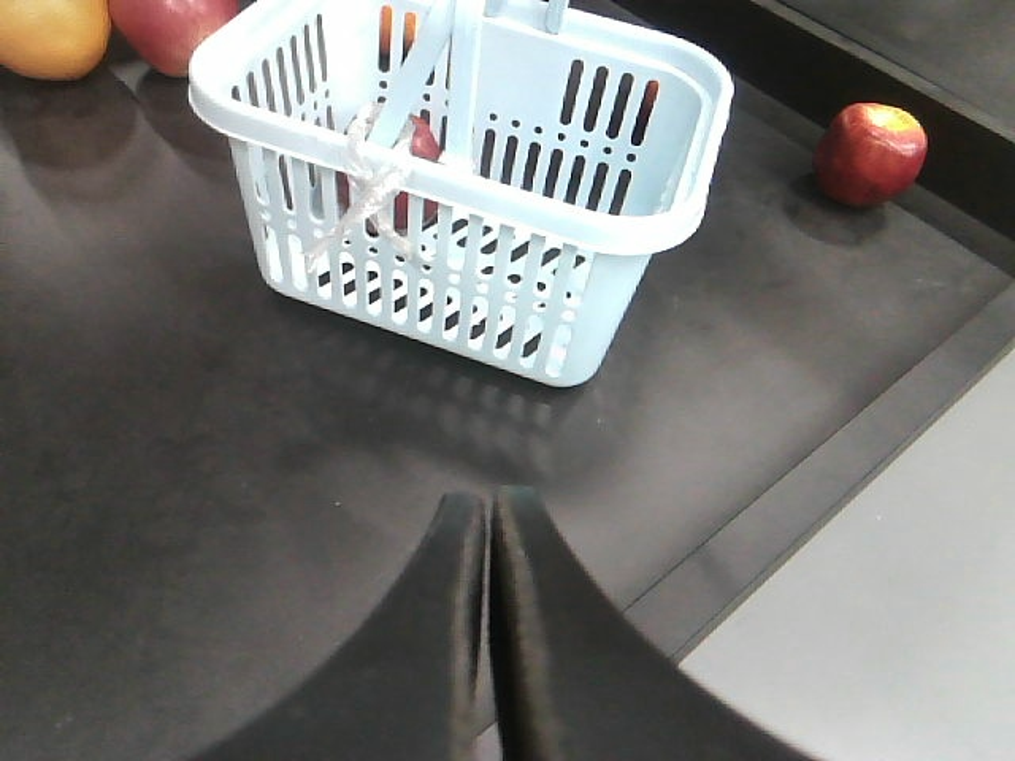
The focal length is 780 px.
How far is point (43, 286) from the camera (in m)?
0.482
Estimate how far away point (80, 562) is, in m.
0.369
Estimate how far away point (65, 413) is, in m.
0.422
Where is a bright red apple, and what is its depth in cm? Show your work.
Pixel: (873, 149)
Opposite edges: (825, 133), (915, 178)
Apparent size = sqrt((915 - 825)^2 + (178 - 133)^2) = 101 px
Physical size: about 7.5 cm
Depth = focal length * physical size / apparent size = 780 * 7.5 / 101 = 57.9 cm
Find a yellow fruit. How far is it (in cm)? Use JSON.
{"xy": [51, 38], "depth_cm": 57.2}
